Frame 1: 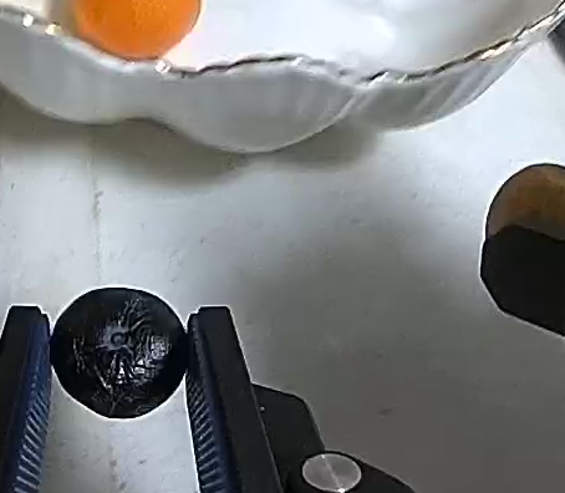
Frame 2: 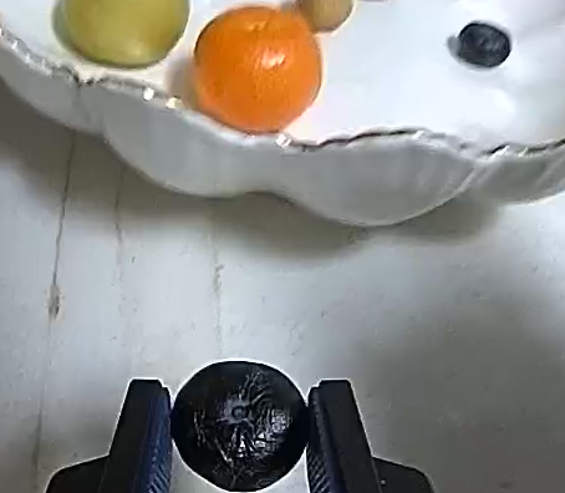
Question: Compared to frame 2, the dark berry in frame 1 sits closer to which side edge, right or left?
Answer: left

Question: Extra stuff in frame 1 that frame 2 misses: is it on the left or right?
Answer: right

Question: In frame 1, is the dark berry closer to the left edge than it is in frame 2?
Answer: yes

